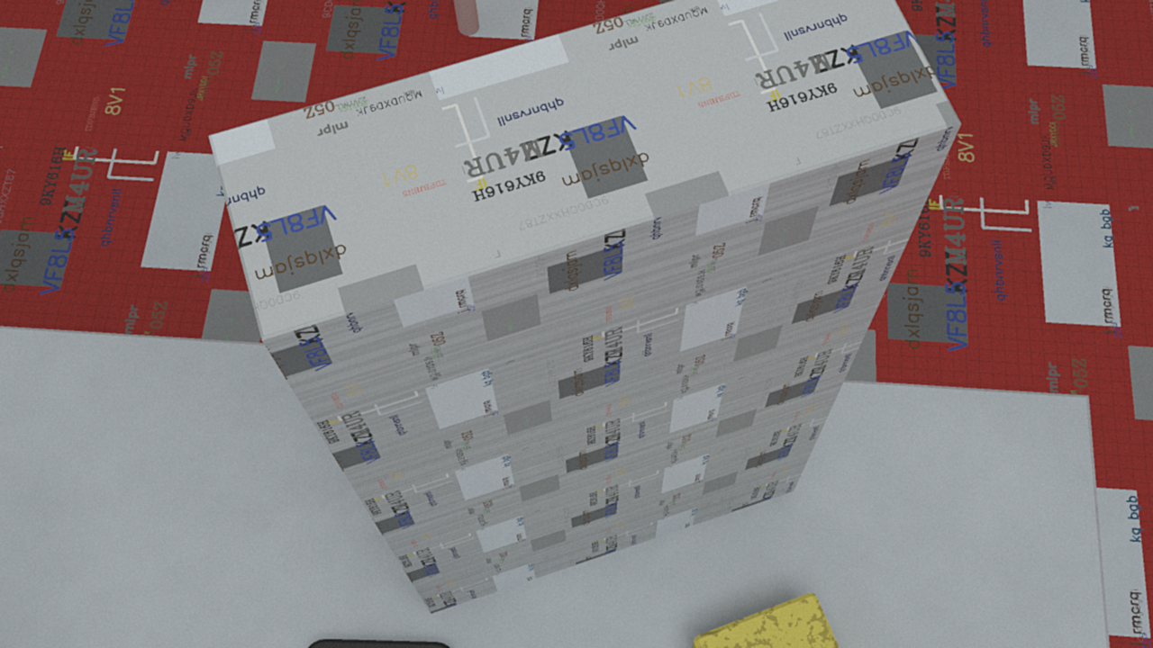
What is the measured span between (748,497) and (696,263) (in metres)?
0.27

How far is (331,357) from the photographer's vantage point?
326mm

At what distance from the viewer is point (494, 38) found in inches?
67.98

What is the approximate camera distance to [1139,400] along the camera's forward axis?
150.6cm

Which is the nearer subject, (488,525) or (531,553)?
(488,525)

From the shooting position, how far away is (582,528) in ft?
1.81

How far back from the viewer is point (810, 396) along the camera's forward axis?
1.607ft

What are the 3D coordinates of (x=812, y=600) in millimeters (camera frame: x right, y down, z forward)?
(101, 119, 566)

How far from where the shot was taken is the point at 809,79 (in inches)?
13.00

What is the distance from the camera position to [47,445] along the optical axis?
63.5 cm

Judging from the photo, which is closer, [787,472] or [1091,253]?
[787,472]

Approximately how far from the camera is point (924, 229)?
5.249ft

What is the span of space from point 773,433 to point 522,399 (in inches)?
6.14

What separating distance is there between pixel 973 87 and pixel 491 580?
1.30 m

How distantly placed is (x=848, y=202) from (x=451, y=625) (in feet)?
1.08

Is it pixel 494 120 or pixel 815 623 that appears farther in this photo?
pixel 815 623

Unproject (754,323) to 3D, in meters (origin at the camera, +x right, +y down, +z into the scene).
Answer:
(0.054, 0.000, 0.402)
